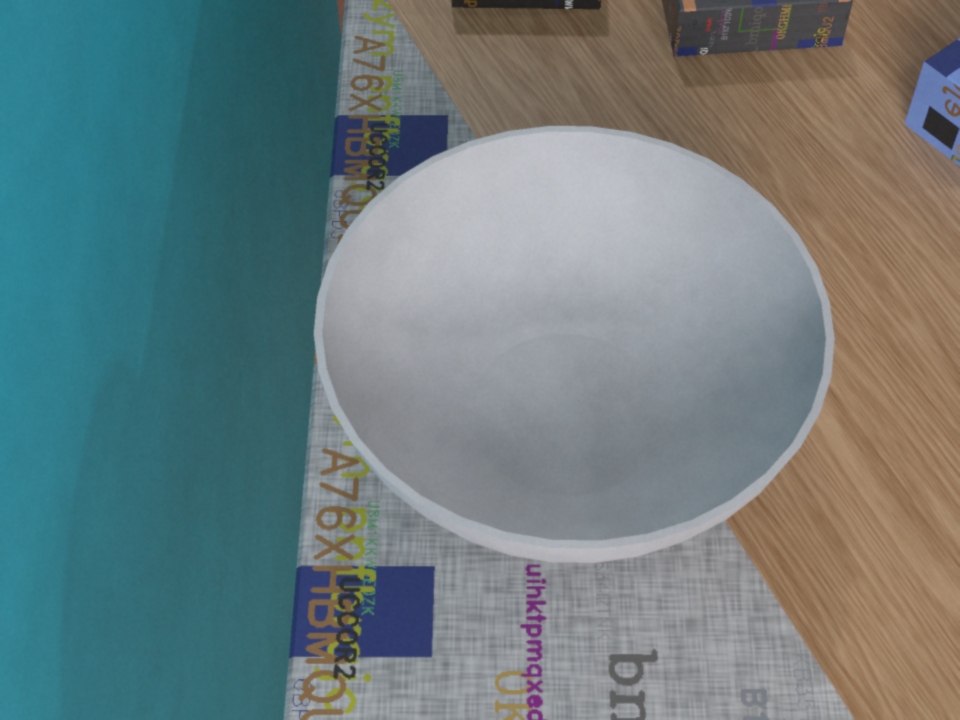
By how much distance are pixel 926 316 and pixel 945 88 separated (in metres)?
0.103

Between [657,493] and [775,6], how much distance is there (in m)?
0.251

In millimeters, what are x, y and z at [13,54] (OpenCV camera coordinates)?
(-157, -103, 523)

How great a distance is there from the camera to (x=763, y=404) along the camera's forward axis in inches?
23.00

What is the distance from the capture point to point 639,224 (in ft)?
2.058

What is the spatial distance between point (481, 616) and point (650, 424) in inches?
4.09

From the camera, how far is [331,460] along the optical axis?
606 millimetres

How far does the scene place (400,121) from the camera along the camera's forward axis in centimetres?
70.6

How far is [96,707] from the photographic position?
2.077 ft

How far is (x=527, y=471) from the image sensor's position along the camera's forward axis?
1.959 feet

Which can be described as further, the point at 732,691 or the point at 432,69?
the point at 432,69

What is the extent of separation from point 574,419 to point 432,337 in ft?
0.215

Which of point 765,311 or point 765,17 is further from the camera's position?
point 765,17

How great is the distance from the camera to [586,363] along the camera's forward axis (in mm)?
625

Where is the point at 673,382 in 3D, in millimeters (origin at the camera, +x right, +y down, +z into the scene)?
(77, 9, 618)

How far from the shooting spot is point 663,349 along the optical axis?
0.625m

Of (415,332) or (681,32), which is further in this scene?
(681,32)
